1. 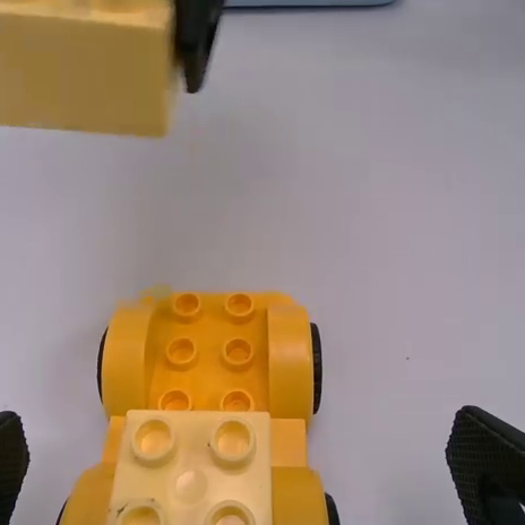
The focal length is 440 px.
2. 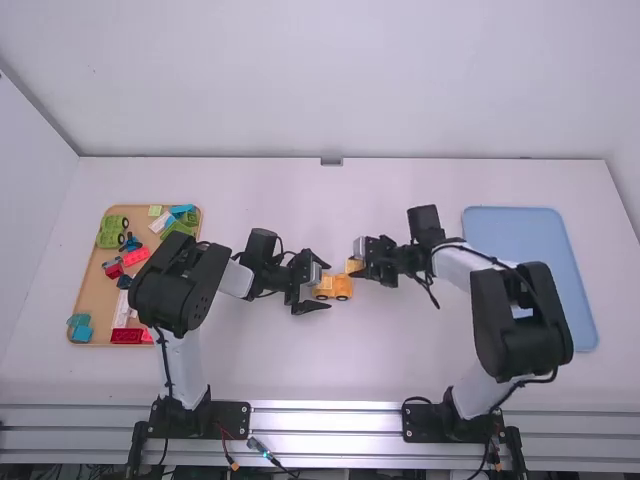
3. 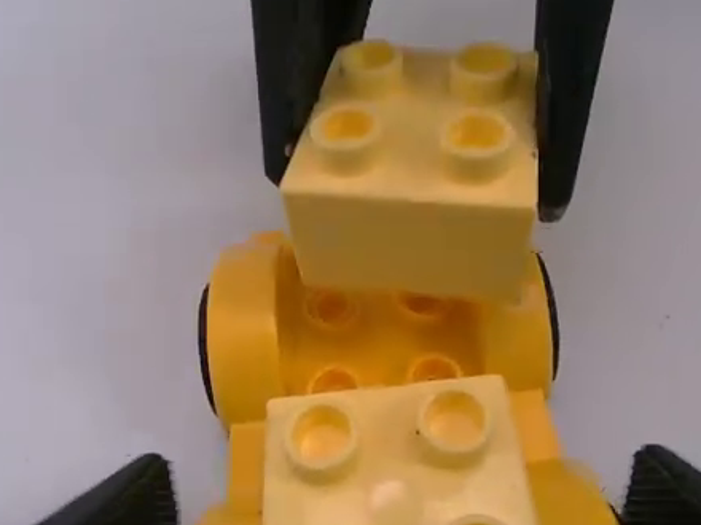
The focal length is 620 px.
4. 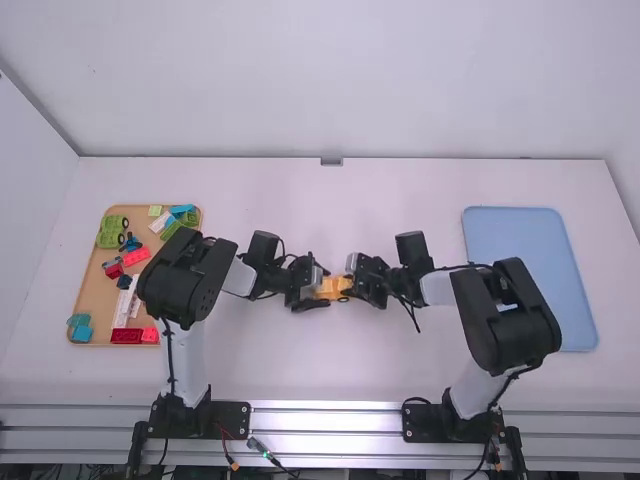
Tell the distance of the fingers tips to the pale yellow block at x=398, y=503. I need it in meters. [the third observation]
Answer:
0.023
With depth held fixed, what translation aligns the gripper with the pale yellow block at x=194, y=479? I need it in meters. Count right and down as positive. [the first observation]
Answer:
-0.009, +0.003
